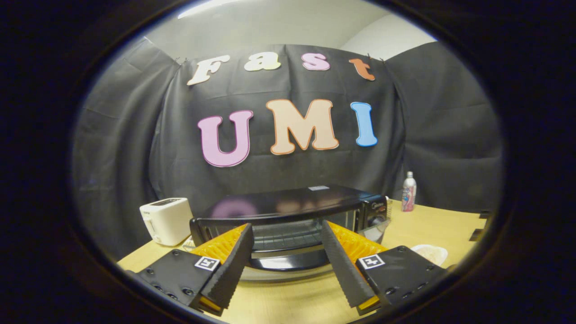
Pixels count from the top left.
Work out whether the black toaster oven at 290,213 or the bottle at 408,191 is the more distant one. the bottle
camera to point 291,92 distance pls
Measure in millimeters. about 696 mm
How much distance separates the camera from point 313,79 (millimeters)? about 710 mm
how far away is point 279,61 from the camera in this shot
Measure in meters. about 0.682 m
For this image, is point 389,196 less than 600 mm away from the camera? no
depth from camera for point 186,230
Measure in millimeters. about 399 mm
